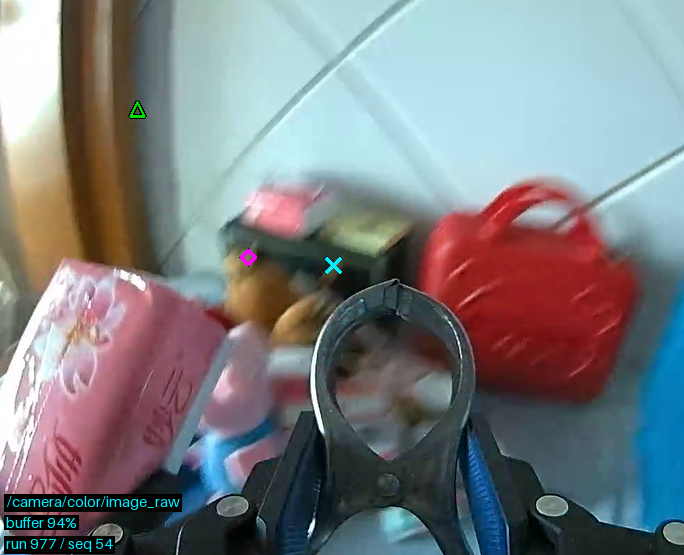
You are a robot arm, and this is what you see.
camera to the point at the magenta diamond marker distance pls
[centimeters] It's roughly 58.2 centimetres from the lens.
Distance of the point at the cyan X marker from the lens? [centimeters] The depth is 60.4 centimetres.
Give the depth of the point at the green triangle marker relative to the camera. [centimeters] 80.1 centimetres from the camera.
